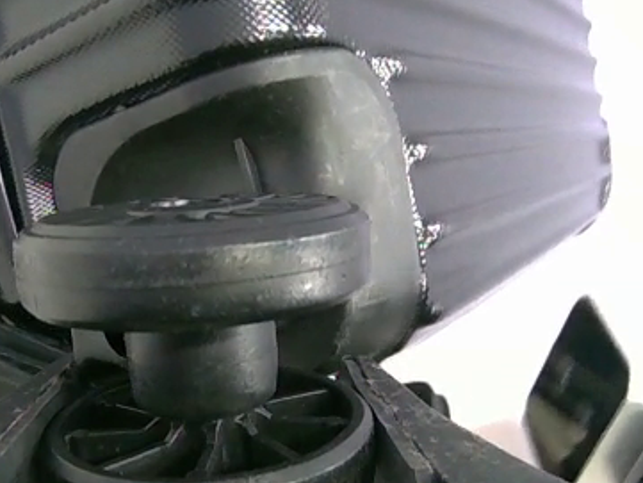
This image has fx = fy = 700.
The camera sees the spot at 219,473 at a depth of 11.0 cm.
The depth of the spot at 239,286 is 10.2 cm.
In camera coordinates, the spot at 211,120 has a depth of 15.0 cm.
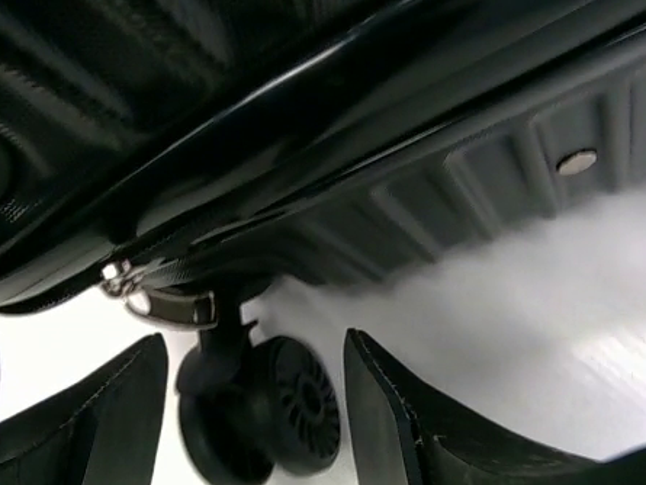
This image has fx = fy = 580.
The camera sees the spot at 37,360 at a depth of 31.0 cm.
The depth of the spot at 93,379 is 10.7 cm.
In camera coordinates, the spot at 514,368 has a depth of 20.3 cm.
